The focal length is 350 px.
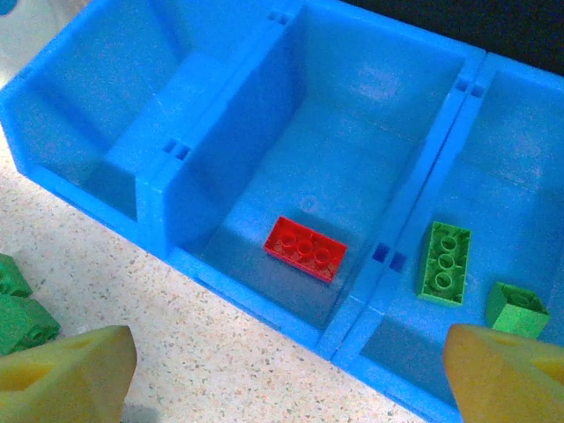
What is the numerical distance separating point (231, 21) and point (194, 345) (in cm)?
30.0

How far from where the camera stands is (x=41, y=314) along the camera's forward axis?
297 mm

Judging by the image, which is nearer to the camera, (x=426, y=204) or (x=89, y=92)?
(x=426, y=204)

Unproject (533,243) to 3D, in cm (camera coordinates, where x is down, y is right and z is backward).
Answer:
(2.5, 21.9, -29.9)

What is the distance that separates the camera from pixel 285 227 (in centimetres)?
30.1

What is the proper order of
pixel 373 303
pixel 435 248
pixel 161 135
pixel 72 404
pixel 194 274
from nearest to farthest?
1. pixel 72 404
2. pixel 373 303
3. pixel 194 274
4. pixel 435 248
5. pixel 161 135

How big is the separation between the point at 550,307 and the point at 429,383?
0.382 feet

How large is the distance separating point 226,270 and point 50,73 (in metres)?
0.214

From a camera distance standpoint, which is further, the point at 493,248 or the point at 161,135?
the point at 161,135

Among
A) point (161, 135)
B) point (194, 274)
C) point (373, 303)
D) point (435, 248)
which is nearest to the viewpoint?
point (373, 303)

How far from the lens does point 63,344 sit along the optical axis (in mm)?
79

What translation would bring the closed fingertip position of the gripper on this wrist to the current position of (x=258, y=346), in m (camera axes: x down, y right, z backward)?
(0.076, -0.022, -0.195)

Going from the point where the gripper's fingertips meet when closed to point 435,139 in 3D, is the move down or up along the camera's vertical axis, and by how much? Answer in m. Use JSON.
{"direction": "up", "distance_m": 0.083}

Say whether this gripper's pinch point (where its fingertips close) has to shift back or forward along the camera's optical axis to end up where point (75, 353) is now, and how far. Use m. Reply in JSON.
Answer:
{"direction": "back", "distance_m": 0.020}

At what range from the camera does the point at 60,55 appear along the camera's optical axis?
27.4cm

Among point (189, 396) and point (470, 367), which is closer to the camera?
point (470, 367)

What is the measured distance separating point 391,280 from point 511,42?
0.324 meters

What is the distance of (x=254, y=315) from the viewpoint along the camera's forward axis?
0.823 ft

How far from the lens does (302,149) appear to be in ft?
1.136

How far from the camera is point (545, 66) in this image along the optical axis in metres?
0.358

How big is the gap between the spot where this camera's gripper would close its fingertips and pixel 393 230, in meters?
0.126

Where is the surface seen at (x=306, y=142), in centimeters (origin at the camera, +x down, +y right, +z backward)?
(-7.3, 2.3, -34.9)

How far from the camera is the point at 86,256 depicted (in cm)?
32.6

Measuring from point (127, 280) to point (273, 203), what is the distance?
0.153 m

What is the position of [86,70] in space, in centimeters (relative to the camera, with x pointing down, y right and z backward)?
(-12.7, -17.1, -29.8)

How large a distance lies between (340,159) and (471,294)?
0.166 metres

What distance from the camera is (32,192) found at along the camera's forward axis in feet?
1.166
